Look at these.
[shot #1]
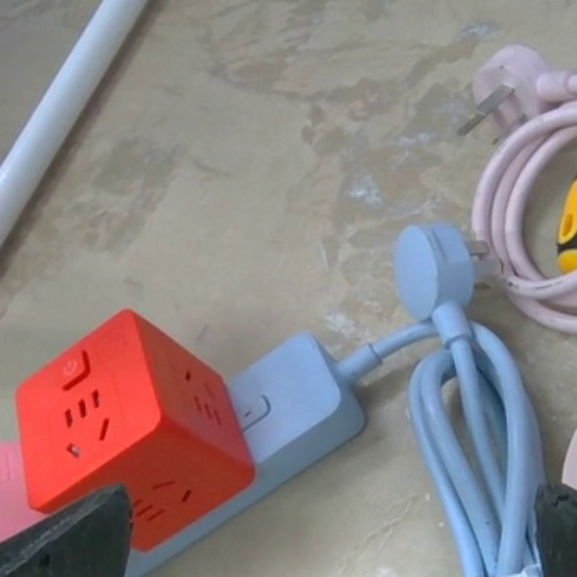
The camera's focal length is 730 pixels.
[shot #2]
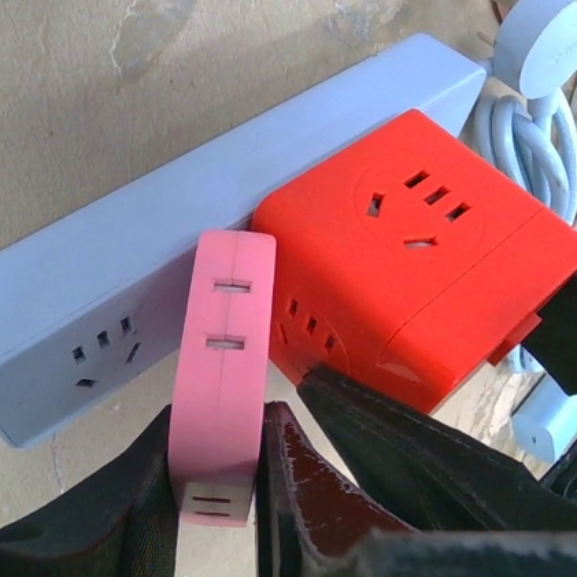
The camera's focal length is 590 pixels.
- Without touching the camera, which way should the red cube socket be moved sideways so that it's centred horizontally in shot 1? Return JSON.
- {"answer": "right"}
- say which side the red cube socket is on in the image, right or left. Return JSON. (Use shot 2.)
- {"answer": "right"}
